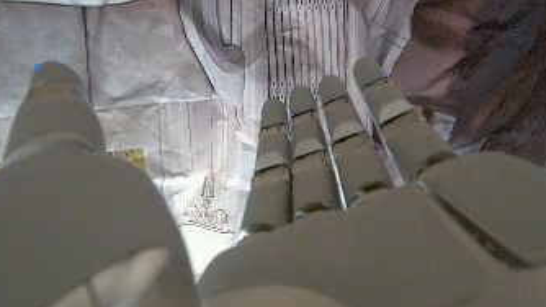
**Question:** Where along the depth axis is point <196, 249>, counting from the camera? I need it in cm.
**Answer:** ~68.9 centimetres.

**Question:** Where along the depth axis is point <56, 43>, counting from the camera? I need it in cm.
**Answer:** ~54.2 centimetres.

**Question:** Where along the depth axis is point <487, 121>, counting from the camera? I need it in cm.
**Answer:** ~64.0 centimetres.

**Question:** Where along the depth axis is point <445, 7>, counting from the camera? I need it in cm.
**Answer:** ~60.7 centimetres.

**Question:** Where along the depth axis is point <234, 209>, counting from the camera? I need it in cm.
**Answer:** ~67.0 centimetres.

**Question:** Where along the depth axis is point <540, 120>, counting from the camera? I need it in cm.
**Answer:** ~57.5 centimetres.

